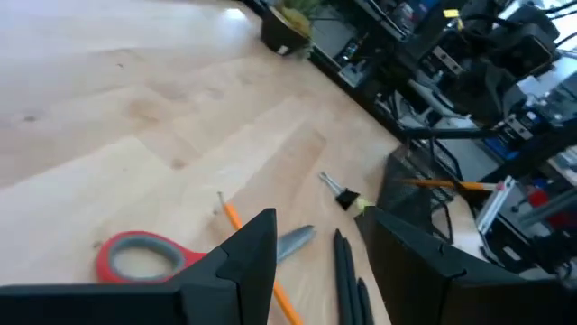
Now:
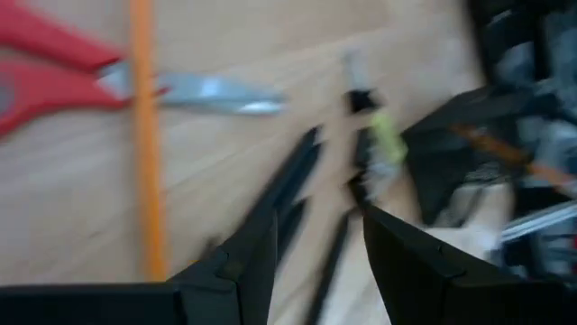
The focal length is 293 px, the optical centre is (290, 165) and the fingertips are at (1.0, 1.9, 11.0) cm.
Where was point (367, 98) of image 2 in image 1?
[347, 195]
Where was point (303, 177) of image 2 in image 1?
[351, 265]
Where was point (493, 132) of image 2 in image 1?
[429, 175]
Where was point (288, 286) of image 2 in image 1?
out of view
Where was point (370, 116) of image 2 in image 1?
[355, 204]
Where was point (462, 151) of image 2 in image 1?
[417, 192]
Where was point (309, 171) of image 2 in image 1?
[351, 258]
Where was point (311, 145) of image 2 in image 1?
[342, 242]
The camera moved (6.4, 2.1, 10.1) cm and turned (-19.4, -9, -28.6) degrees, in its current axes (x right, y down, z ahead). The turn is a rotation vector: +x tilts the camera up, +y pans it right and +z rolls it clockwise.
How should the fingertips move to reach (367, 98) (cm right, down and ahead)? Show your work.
Match in image 1: (347, 195)
Lens distortion: small
Without the rotation = (347, 195) rotated by (19.4, 9, 28.6) degrees = (398, 135)
Shift in y = 135 − 98 = 37 px
Pixels from centre = 135 − 165 = -30 px
Depth = (focal length × move down − pixels from centre × move ahead) / shift = (293 × 2.1 − (-30) × 10.1) / 37 = (615.3 − (-303)) / 37 = 918.3 / 37 = 24.8 cm
Right of the camera = (x − centre x) × depth / focal length = (367 − 290) × 24.8 / 293 = 6.5 cm
Down from the camera = (y − centre y) × depth / focal length = (98 − 165) × 24.8 / 293 = -5.7 cm
Offset = (right, down, depth) − fingertips = (6.5, -5.7, 24.8) − (1.0, 1.9, 11.0) = (5.5, -7.6, 13.8) cm
Between the fingers? no
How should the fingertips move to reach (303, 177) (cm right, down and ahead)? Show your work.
Match in image 1: (351, 265)
Lens distortion: small
Without the rotation = (351, 265) rotated by (19.4, 9, 28.6) degrees = (363, 195)
Shift in x = 363 − 303 = 60 px
Pixels from centre = 363 − 290 = 73 px
Depth = (focal length × move right − pixels from centre × move ahead) / shift = (293 × 6.4 − 73 × 10.1) / 60 = (1875.2 − 737.3) / 60 = 1137.9 / 60 = 19.0 cm
Right of the camera = (x − centre x) × depth / focal length = (303 − 290) × 19.0 / 293 = 0.8 cm
Down from the camera = (y − centre y) × depth / focal length = (177 − 165) × 19.0 / 293 = 0.8 cm
Offset = (right, down, depth) − fingertips = (0.8, 0.8, 19.0) − (1.0, 1.9, 11.0) = (-0.2, -1.1, 8.0) cm
Between the fingers? no
